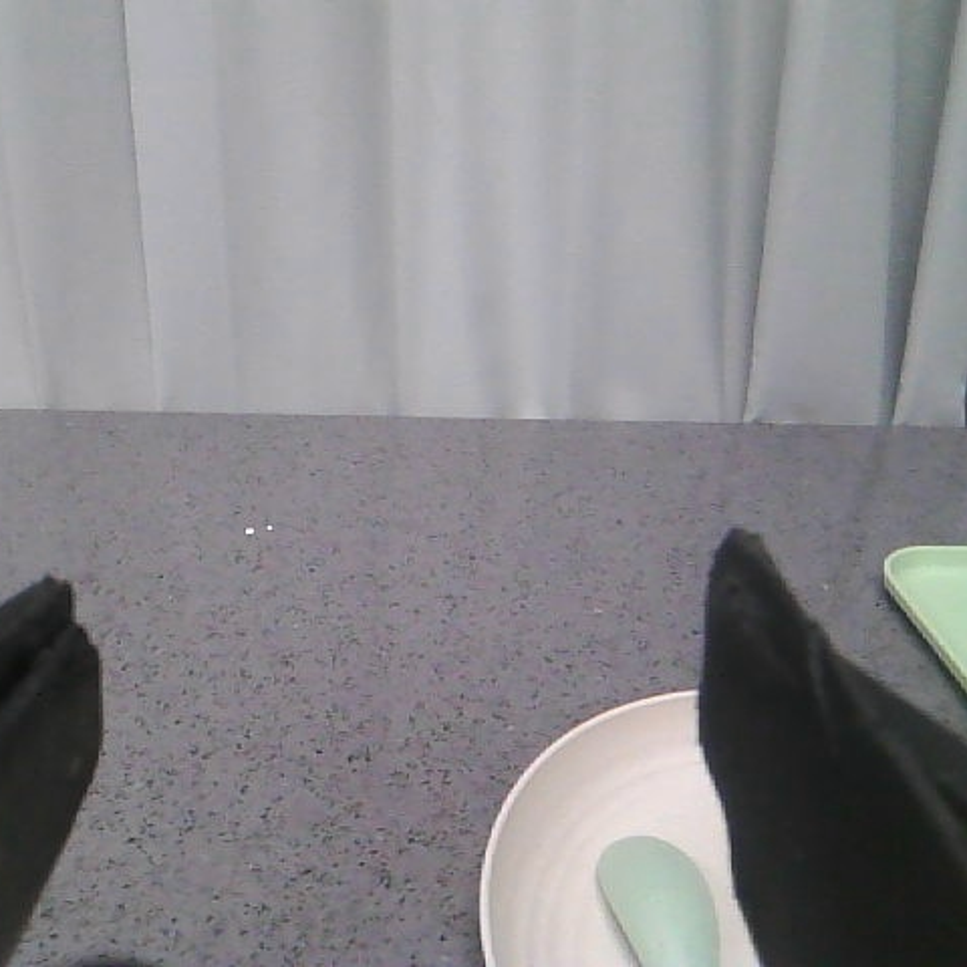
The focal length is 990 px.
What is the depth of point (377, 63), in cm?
64.1
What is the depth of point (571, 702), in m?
0.440
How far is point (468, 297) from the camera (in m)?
0.702
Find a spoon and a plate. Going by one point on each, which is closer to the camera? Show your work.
Spoon: pixel (651, 885), depth ≈ 33.1 cm
Plate: pixel (625, 774), depth ≈ 38.2 cm
Comparison: 33.1 < 38.2
Closer: spoon
